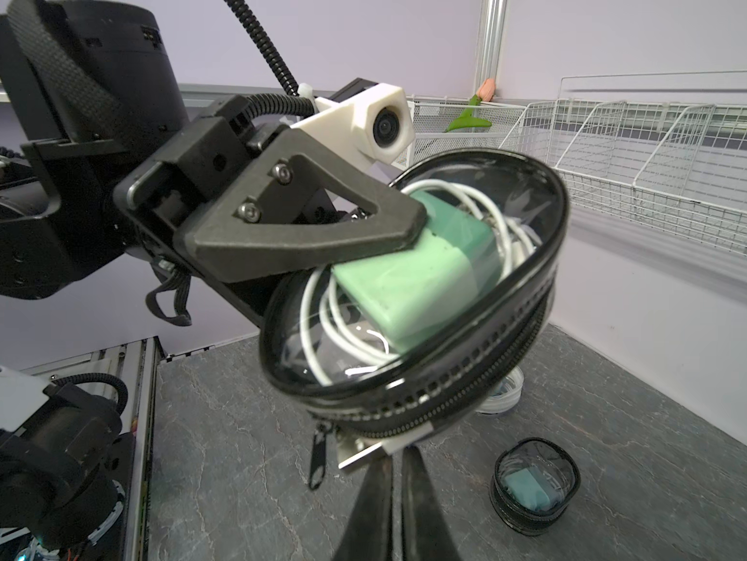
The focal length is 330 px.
Q: Is the green charger block seen at (411, 289) left or right of the gripper, and by how much?
A: Right: 0.005m
Q: What forward distance along the gripper's axis separates the fingertips from the green charger block seen at (411, 289)?
A: 0.019m
Q: From the wrist camera's point of view, how high or low is the green charger block seen at (411, 289) relative to the gripper's aim?
(A) up: 0.045m (B) down: 0.045m
A: A
